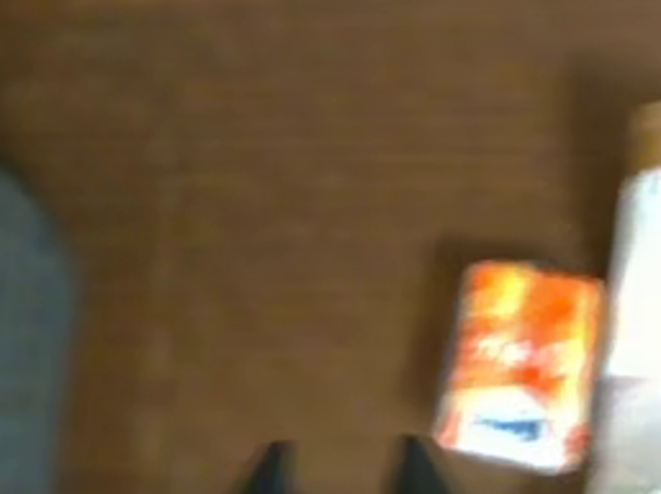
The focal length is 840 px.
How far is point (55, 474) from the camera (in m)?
0.384
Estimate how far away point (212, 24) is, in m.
0.431
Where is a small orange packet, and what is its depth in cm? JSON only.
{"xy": [518, 387], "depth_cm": 33.1}
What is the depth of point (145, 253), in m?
0.406
